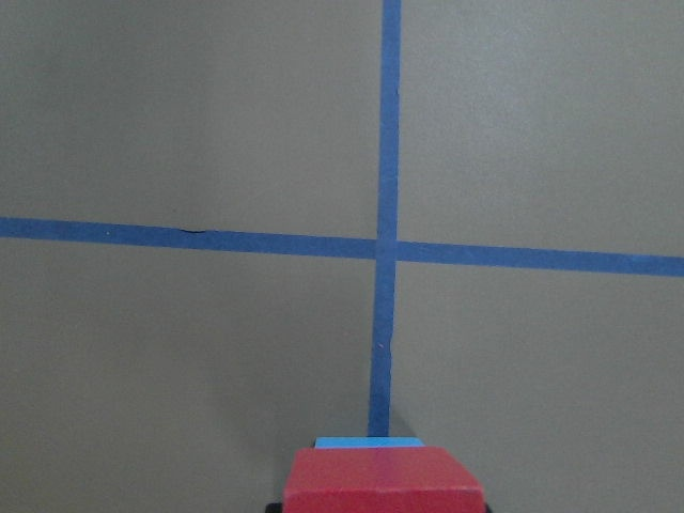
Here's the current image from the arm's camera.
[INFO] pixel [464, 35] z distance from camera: 26.3 centimeters
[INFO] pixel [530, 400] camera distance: 23.8 centimeters
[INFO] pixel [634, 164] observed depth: 25.5 centimeters
